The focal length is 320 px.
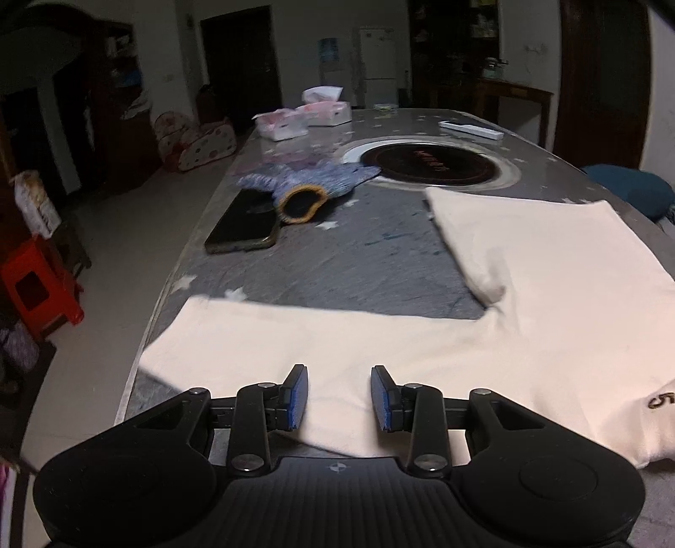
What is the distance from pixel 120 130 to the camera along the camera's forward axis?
8.337ft

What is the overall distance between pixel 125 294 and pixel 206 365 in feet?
5.440

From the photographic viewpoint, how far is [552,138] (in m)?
1.903

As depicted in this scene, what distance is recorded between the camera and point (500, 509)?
0.043 m

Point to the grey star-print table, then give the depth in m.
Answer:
[337,261], 0.272 m

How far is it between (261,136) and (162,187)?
8.809 feet

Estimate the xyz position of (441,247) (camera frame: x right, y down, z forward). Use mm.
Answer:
(95, -45, 277)

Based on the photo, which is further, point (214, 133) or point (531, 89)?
point (214, 133)

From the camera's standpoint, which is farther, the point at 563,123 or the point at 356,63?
the point at 356,63

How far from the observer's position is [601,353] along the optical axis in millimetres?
160

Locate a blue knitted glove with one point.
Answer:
(312, 185)

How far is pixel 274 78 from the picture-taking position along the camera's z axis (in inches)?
149.68

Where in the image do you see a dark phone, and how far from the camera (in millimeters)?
(247, 223), 325 millimeters

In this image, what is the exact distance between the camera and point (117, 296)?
142.6cm

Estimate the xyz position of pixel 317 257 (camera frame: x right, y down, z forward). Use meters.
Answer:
(-0.020, -0.035, 0.280)

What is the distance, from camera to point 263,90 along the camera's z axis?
12.720ft

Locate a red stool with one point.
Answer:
(38,287)

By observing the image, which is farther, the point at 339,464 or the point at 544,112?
the point at 544,112

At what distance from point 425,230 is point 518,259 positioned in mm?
98

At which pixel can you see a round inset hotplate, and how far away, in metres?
[430, 164], 0.471 metres

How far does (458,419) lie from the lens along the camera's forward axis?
0.093m

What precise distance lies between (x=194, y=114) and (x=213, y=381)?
4320 millimetres
